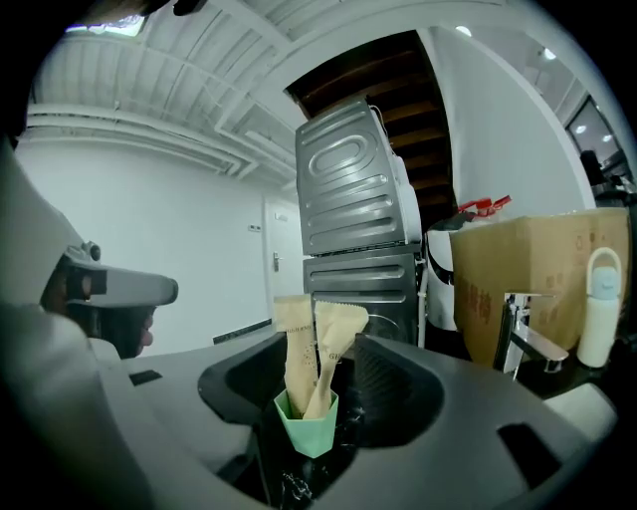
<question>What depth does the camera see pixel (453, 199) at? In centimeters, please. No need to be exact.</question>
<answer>152 centimeters</answer>
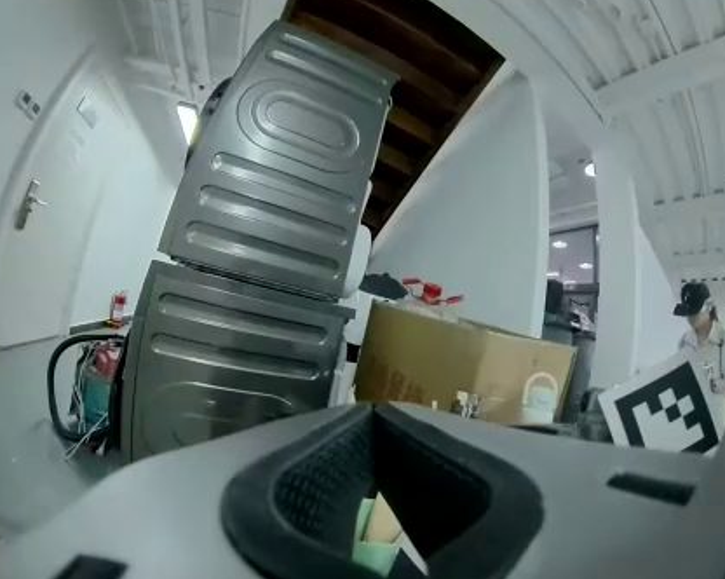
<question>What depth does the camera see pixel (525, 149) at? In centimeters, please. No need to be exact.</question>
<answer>114 centimeters</answer>
